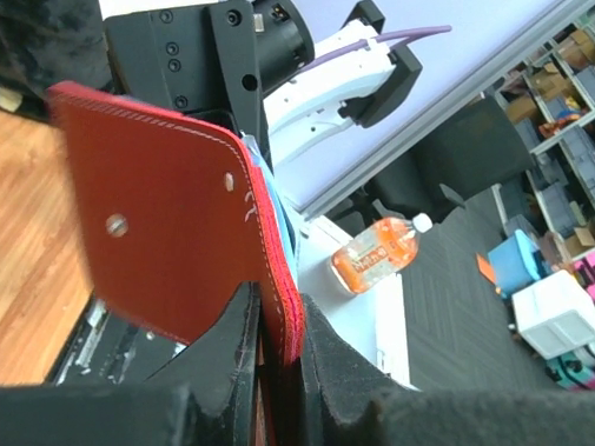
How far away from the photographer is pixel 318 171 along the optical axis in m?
0.968

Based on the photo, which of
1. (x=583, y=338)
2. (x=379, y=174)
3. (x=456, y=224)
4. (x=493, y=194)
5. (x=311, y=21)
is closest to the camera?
(x=311, y=21)

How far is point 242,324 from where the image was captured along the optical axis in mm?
108

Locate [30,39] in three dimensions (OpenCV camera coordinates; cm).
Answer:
(-31.8, -21.8, 59.3)

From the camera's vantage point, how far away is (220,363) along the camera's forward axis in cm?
8.6

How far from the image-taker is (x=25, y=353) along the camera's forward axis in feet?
1.695

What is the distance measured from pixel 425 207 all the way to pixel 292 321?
8.302 ft

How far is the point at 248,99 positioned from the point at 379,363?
796 millimetres

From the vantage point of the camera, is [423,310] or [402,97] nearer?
[402,97]

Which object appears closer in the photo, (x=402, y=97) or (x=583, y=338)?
(x=402, y=97)

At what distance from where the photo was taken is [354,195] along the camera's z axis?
112.41 inches

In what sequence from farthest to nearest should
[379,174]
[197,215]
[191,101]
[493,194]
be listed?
[493,194] > [379,174] > [191,101] > [197,215]

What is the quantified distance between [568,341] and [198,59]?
162.02 inches

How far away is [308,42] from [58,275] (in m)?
0.424

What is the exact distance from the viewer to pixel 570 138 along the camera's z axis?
5081 millimetres

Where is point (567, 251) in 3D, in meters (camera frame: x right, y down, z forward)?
(2.362, 0.250, 4.503)

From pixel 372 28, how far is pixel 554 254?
14.687 ft

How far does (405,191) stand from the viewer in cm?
257.6

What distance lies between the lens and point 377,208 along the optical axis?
2819 millimetres

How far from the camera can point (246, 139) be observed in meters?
0.210

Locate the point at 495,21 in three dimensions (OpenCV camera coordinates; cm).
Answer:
(29.3, -29.9, 76.2)

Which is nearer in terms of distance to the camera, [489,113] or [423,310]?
[489,113]

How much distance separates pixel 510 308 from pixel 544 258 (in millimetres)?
593
